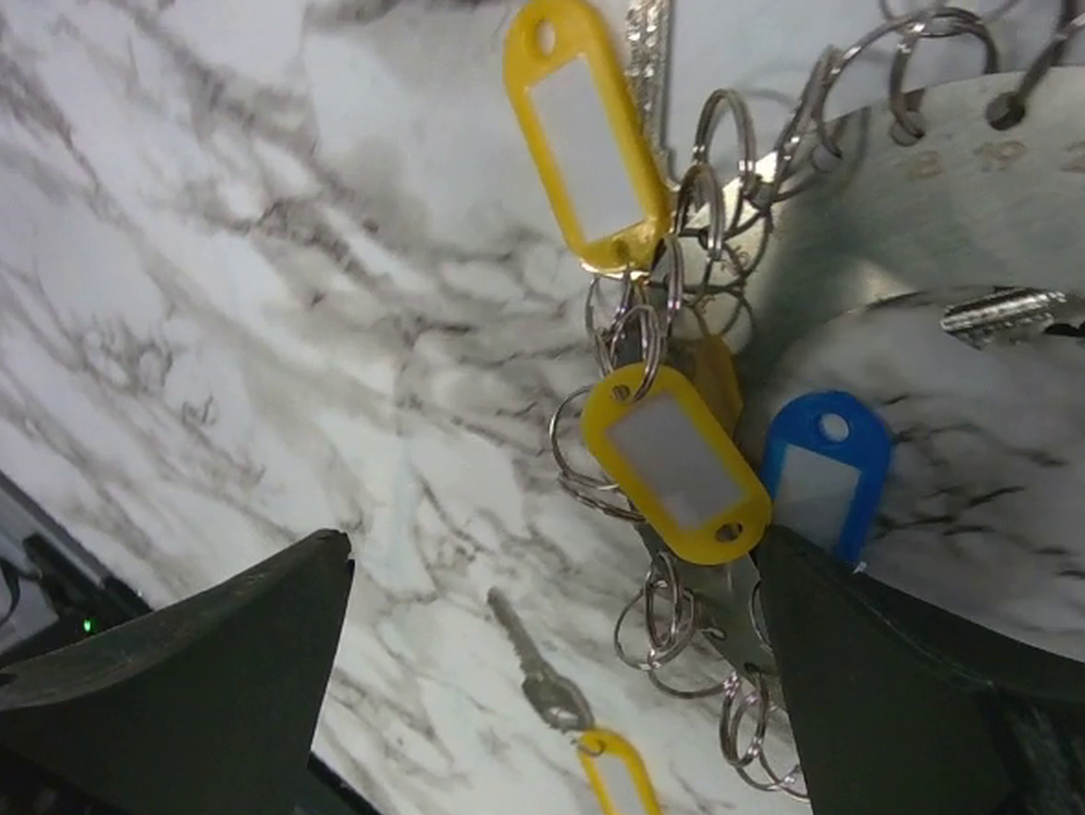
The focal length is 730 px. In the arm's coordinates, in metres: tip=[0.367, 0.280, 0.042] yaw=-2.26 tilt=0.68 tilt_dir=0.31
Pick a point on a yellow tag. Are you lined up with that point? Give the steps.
Yellow tag: at (561, 72)
Where the gripper would land if it went straight down: (615, 484)
Gap right in the picture ≈ -0.012 m
Gap up in the picture ≈ 0.085 m
Picture right, in the arm's axes = (cos(yaw), sin(yaw)) = (cos(-2.26), sin(-2.26)) = (-0.636, -0.772)
Picture up, in the arm's axes = (-sin(yaw), cos(yaw)) = (0.772, -0.636)
Move = gap right × picture right + gap up × picture up = -0.012 × (-0.636, -0.772) + 0.085 × (0.772, -0.636) = (0.073, -0.045) m
New position = tip + move = (0.367, 0.280) + (0.073, -0.045) = (0.440, 0.235) m
Distance to move = √(0.073² + (-0.045)²) = 0.086 m
Lined up (within 0.02 m)? 0.086 ≥ 0.02, so no
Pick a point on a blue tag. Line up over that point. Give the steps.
Blue tag: at (826, 449)
Where the gripper would land if it went straight down: (615, 484)
Gap right in the picture ≈ 0.046 m
Gap up in the picture ≈ 0.025 m
Picture right, in the arm's axes = (cos(yaw), sin(yaw)) = (cos(-2.26), sin(-2.26)) = (-0.636, -0.772)
Picture up, in the arm's axes = (-sin(yaw), cos(yaw)) = (0.772, -0.636)
Move = gap right × picture right + gap up × picture up = 0.046 × (-0.636, -0.772) + 0.025 × (0.772, -0.636) = (-0.010, -0.051) m
New position = tip + move = (0.367, 0.280) + (-0.010, -0.051) = (0.357, 0.229) m
Distance to move = √((-0.010)² + (-0.051)²) = 0.052 m
Lined up before moving (within 0.02 m)? 0.052 ≥ 0.02, so no
